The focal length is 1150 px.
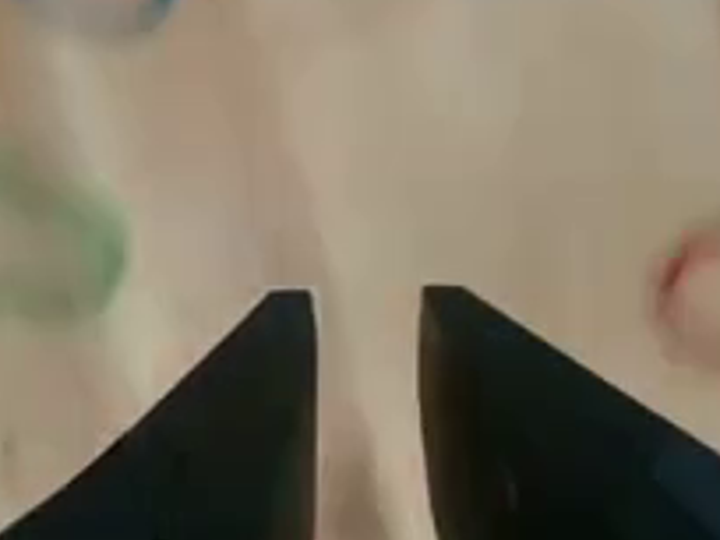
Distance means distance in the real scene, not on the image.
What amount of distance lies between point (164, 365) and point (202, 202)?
3.5 centimetres

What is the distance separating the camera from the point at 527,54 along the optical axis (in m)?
0.228

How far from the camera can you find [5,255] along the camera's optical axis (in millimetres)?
243

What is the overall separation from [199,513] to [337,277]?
0.560ft

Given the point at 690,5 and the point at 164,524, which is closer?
the point at 164,524

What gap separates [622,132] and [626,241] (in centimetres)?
2.1

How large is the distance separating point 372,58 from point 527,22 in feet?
0.104

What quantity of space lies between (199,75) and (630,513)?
183 millimetres

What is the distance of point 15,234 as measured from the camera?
0.242 m

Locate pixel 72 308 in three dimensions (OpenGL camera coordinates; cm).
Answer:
(-6.2, -0.8, -24.2)

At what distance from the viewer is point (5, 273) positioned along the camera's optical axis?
0.798 ft

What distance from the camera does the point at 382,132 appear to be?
23.2cm

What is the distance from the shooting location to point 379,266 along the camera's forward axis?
235 millimetres

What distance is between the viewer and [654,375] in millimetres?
230

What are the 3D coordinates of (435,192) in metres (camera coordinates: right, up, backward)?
(0.015, 0.016, -0.232)

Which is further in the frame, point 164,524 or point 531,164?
point 531,164

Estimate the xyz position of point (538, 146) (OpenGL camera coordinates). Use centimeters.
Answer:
(3.5, 2.5, -22.9)

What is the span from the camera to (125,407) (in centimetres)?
24.3

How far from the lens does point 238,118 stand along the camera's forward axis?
0.235 meters

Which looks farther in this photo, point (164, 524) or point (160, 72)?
point (160, 72)
